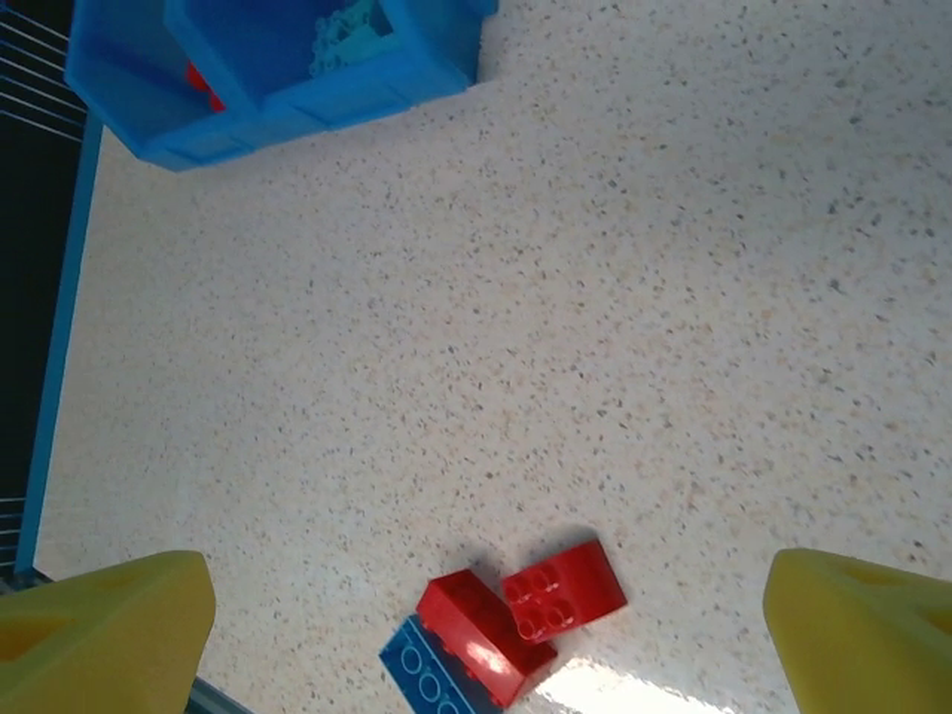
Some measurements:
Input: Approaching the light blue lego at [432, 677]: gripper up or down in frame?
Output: down
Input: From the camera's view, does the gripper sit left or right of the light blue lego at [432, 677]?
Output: right
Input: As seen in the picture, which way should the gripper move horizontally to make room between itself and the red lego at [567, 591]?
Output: left
